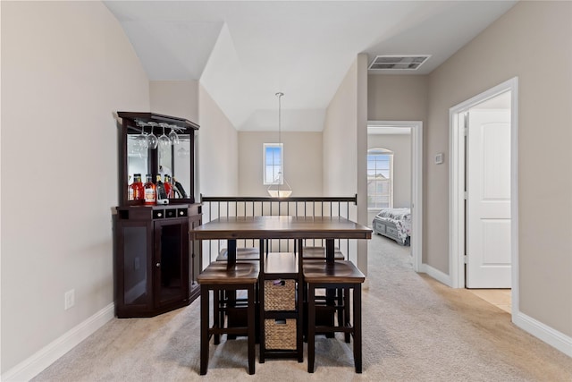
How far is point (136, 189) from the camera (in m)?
2.77
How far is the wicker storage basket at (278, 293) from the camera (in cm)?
189.4
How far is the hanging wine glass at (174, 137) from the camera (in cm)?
301.6
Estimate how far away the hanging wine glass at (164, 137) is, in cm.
305.3
